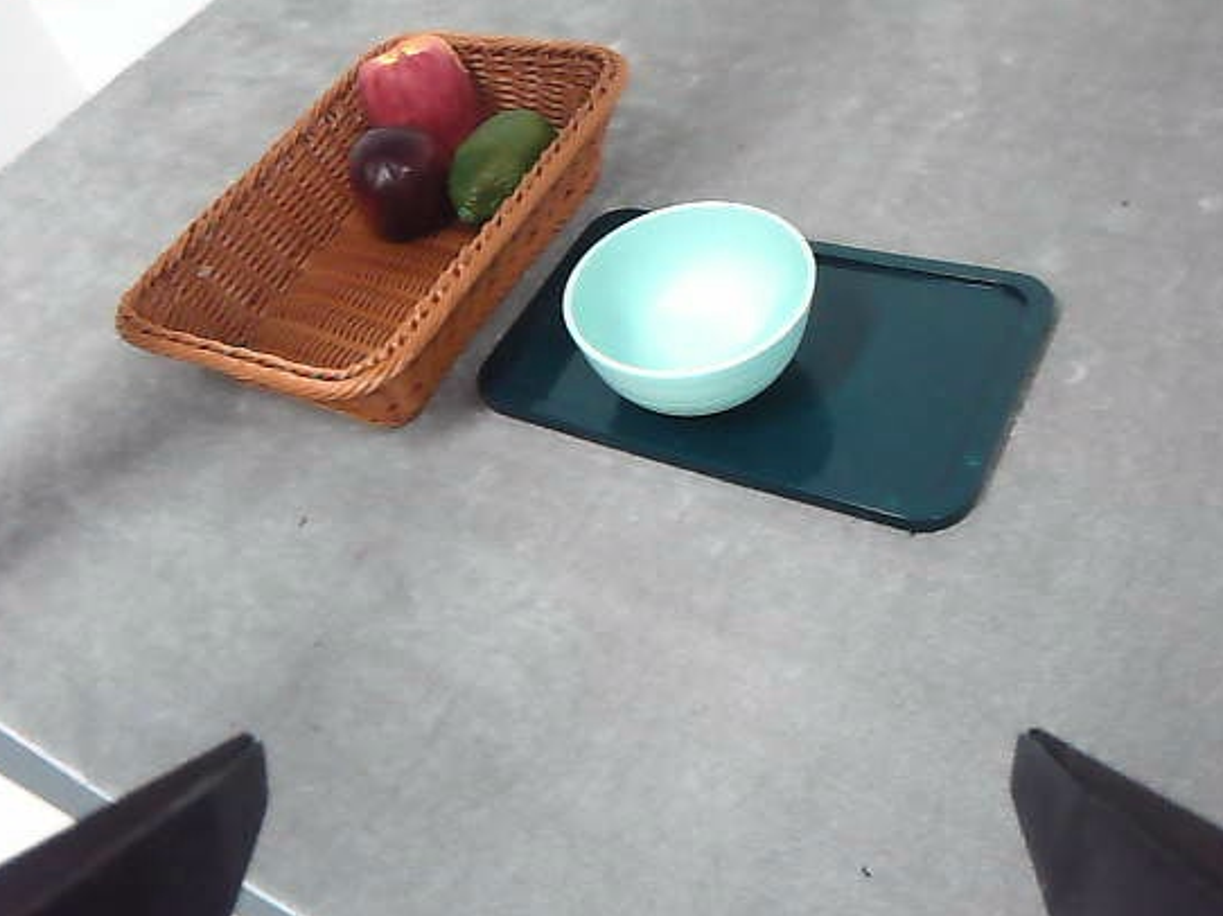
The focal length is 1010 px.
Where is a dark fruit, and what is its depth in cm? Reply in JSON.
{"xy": [400, 179], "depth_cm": 57.9}
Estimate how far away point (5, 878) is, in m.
0.088
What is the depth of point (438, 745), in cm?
42.7
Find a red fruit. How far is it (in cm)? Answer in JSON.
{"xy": [420, 84], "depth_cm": 61.0}
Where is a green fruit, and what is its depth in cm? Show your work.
Position in the image: (497, 161)
Endpoints: (454, 205), (535, 111)
Apparent size = sqrt((535 - 454)^2 + (205 - 111)^2) = 124 px
True size ≈ 7.4 cm
Distance = focal length * true size / apparent size = 1010 * 7.4 / 124 = 60.3 cm
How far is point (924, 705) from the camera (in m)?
0.397
